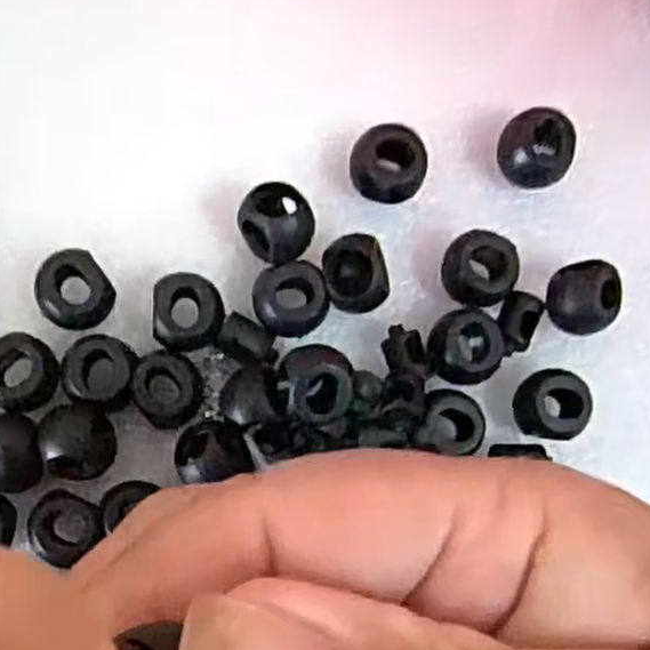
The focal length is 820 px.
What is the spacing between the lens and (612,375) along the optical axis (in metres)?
0.218

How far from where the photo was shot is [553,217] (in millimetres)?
223

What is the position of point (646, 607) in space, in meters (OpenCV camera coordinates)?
(0.037, 0.033, 0.093)

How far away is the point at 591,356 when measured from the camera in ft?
0.711

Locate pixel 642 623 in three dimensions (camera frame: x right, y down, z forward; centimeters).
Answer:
(3.6, 3.5, 9.2)

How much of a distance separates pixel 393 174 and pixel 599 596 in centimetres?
13.3

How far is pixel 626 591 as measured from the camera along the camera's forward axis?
9.4cm

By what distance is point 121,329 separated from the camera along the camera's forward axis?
0.198m

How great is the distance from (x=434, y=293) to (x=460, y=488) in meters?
0.118

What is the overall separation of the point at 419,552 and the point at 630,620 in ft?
0.082

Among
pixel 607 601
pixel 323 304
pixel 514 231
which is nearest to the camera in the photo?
pixel 607 601

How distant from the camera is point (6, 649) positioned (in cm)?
5.7

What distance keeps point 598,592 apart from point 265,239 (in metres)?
0.121

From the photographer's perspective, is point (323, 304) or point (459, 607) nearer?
point (459, 607)

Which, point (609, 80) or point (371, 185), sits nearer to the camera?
point (371, 185)

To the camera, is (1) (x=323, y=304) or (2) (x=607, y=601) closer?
(2) (x=607, y=601)

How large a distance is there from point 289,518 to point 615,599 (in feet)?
0.127

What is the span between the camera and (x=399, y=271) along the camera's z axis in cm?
21.2

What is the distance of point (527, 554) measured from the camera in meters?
0.095

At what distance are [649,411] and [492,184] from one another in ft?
0.230

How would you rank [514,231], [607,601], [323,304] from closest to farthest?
[607,601] → [323,304] → [514,231]

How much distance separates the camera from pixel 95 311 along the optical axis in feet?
0.628

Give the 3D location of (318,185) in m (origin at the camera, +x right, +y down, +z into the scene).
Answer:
(-0.003, -0.032, 0.213)
